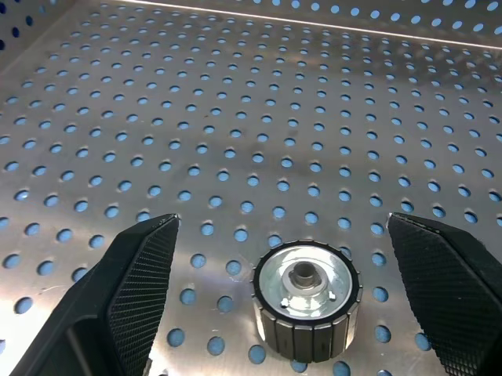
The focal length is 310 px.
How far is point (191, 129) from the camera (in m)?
0.196
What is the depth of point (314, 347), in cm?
10.6
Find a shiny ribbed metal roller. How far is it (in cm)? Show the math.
Position in the image: (307, 286)
Edges: (255, 307), (361, 294)
Apparent span = √((361 − 255)² + (307 − 294)²) = 107 px
True span ≈ 3.8 cm
Distance = focal length × true span / apparent span = 310 × 3.8 / 107 = 11.0 cm
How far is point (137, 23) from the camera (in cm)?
26.5
